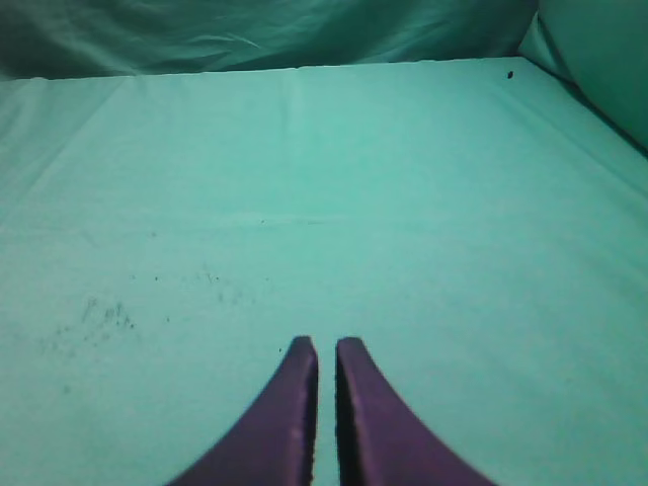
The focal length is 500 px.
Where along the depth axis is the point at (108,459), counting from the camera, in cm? 24.7 cm.
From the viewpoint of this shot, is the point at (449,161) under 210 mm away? No.
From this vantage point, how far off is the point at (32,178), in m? 0.471 m.
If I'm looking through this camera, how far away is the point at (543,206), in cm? 39.9 cm.
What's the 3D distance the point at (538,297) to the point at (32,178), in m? 0.447 m.
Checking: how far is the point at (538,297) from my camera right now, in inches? 12.6 in.
